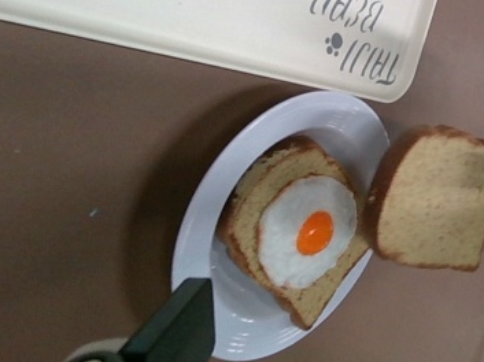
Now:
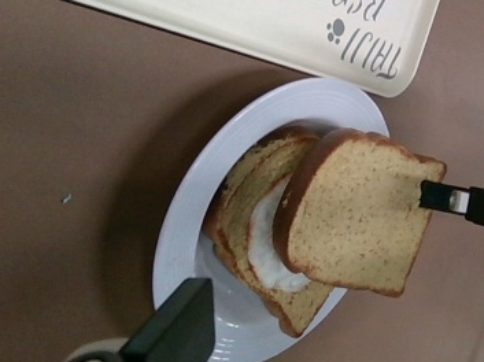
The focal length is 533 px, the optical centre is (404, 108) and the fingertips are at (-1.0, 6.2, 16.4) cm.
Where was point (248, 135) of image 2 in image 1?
[255, 147]
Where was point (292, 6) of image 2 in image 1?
[291, 25]
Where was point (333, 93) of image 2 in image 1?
[333, 104]
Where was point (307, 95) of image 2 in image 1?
[308, 107]
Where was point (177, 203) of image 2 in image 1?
[192, 212]
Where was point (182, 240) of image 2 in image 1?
[197, 245]
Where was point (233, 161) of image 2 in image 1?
[242, 171]
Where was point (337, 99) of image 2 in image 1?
[337, 109]
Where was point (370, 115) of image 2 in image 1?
[369, 122]
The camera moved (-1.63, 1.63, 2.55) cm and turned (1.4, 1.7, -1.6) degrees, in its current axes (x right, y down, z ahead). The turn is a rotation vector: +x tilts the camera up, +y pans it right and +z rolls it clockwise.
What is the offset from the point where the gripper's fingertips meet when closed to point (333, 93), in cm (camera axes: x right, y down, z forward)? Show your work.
Same point in image 1: (333, 104)
Lens distortion: small
Corrected for the turn = (333, 104) rotated by (-1.4, -1.7, 1.6) degrees = (317, 115)
Shift in y = 115 - 93 = 22 px
Pixels from centre = 115 - 108 = 7 px
Depth = (focal length * move down - pixels from centre * move ahead) / shift = (533 * 1.63 - 7 * 2.55) / 22 = (868.79 - 17.85) / 22 = 850.94 / 22 = 38.7 cm
Right of the camera = (x - centre x) * depth / focal length = (333 - 404) * 38.7 / 533 = -5.2 cm
Down from the camera = (y - centre y) * depth / focal length = (93 - 108) * 38.7 / 533 = -1.1 cm
Offset = (right, down, depth) - fingertips = (-5.2, -1.1, 38.7) - (-1.0, 6.2, 16.4) = (-4.2, -7.3, 22.3) cm
Would closing now pinch that exact spot? no
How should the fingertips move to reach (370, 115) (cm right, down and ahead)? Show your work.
Same point in image 1: (369, 122)
Lens distortion: small
Corrected for the turn = (369, 122) rotated by (-1.4, -1.7, 1.6) degrees = (352, 134)
Shift in y = 134 - 115 = 19 px
Pixels from centre = 134 - 108 = 26 px
Depth = (focal length * move down - pixels from centre * move ahead) / shift = (533 * 1.63 - 26 * 2.55) / 19 = (868.79 - 66.3) / 19 = 802.49 / 19 = 42.2 cm
Right of the camera = (x - centre x) * depth / focal length = (370 - 404) * 42.2 / 533 = -2.7 cm
Down from the camera = (y - centre y) * depth / focal length = (115 - 108) * 42.2 / 533 = 0.6 cm
Offset = (right, down, depth) - fingertips = (-2.7, 0.6, 42.2) - (-1.0, 6.2, 16.4) = (-1.7, -5.6, 25.8) cm
Would closing now pinch that exact spot? no
